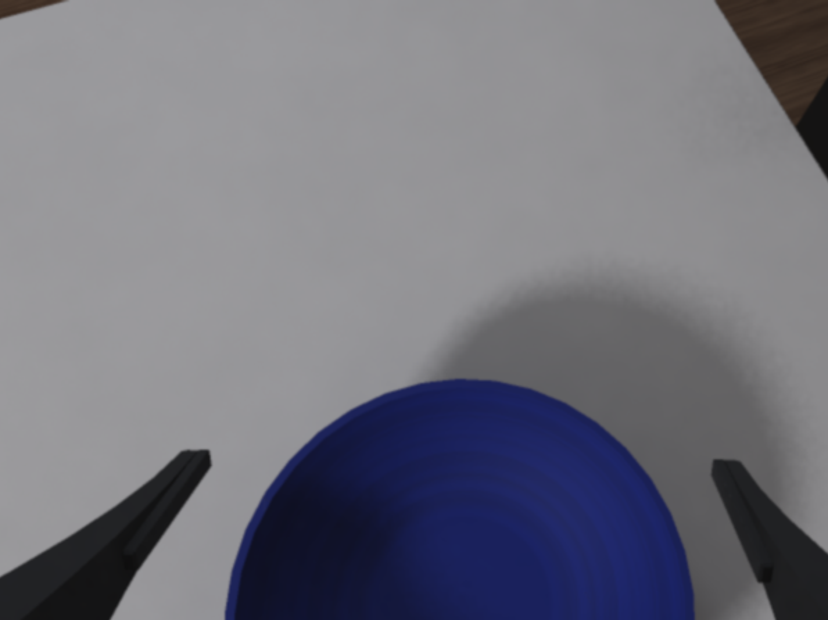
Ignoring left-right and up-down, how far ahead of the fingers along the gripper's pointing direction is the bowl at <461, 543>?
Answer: 89 millimeters.
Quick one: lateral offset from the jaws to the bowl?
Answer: Left 8 millimeters.
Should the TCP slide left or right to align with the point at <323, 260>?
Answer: Left.
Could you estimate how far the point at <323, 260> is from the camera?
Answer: 318 millimeters.
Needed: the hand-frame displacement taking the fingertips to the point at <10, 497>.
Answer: Left 172 millimeters / down 73 millimeters / forward 97 millimeters.
